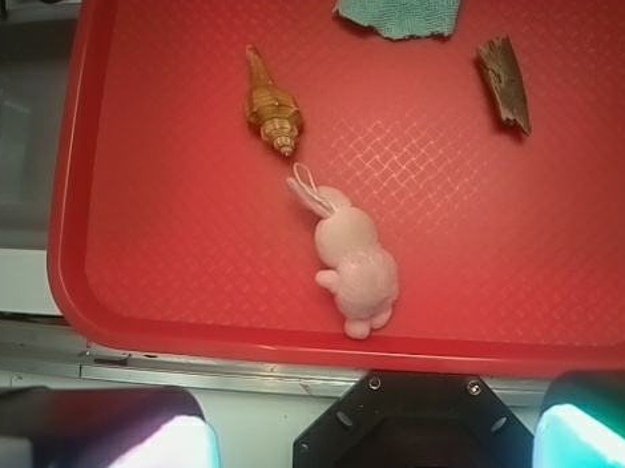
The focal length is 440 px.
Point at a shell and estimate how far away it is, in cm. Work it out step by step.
Location: (269, 107)
Opposite edges: (246, 118), (283, 90)
Span in pixels = √((283 - 246)² + (118 - 90)²) = 46 px
Real span ≈ 2.8 cm
Distance from the camera = focal length × real span / span in pixels = 440 × 2.8 / 46 = 26.8 cm
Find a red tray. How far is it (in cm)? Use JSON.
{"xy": [158, 271], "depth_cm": 27.8}
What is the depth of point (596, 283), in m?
0.27
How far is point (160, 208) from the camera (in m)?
0.28
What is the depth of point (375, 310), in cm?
25.2
